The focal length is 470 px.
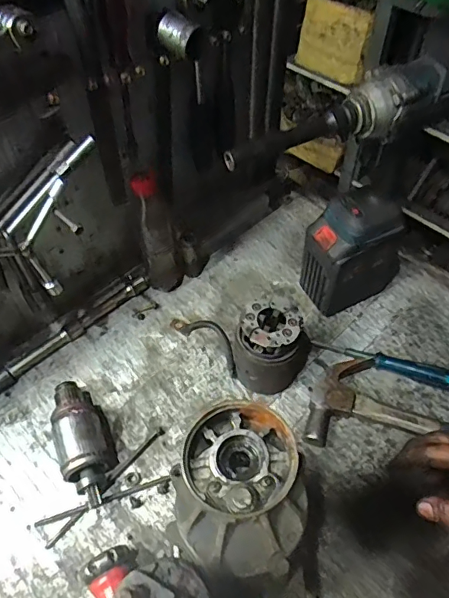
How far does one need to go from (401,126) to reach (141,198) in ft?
3.743

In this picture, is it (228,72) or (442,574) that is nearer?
(442,574)

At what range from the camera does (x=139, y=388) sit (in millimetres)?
621

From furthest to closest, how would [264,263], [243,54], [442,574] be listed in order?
[264,263], [243,54], [442,574]

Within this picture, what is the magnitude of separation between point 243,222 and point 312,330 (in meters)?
0.223

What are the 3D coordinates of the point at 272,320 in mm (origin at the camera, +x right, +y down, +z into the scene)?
(55, 25, 544)

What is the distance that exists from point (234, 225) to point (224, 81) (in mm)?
222

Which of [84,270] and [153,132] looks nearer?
[153,132]

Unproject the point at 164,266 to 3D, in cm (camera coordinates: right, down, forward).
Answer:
(-8.5, -4.6, 67.9)

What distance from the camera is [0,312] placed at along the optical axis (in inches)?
23.57

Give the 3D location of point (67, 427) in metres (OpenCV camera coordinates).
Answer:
(-0.178, 0.146, 0.547)

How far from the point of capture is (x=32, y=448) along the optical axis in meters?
0.579

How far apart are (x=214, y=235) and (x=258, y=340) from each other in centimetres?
26.5

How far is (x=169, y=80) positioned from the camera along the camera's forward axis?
1.824 ft

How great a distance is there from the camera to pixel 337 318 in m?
0.681

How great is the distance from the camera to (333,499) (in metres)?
0.526

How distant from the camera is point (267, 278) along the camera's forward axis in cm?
73.0

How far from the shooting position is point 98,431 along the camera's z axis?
54.5cm

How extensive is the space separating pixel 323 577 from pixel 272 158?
61.0 centimetres

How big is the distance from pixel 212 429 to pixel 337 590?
0.887 feet

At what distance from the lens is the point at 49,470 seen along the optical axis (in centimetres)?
56.2

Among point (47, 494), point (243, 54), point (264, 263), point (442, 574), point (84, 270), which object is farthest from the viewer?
point (264, 263)
